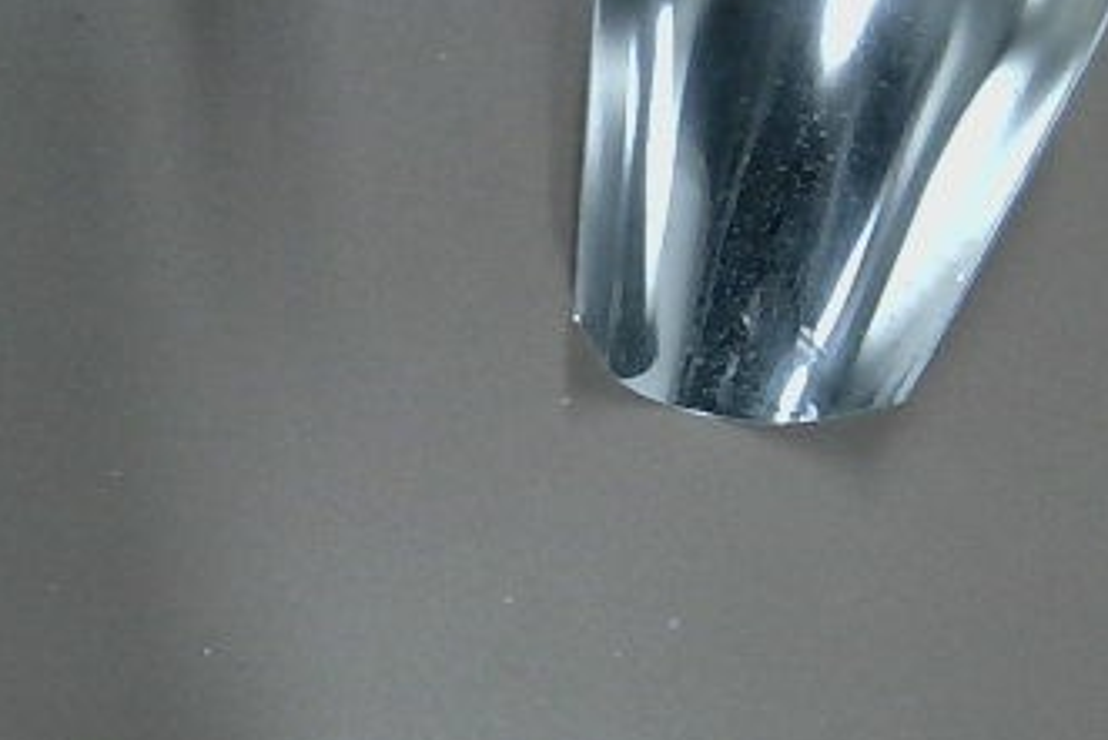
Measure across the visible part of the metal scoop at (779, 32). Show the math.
Actual size ≈ 9.4 cm
Edges: (596, 15), (1085, 62)
Size in pixels = √((1085 - 596)² + (62 - 15)²) = 491 px
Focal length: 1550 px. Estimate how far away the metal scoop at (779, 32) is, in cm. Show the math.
Depth = focal length · actual size / size in pixels = 1550 · 9.4 / 491 = 29.7 cm
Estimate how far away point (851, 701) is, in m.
0.34
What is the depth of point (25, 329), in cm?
33.2
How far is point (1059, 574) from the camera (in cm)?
33.1
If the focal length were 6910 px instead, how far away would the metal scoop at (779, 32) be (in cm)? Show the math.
Depth = focal length · actual size / size in pixels = 6910 · 9.4 / 491 = 132.3 cm
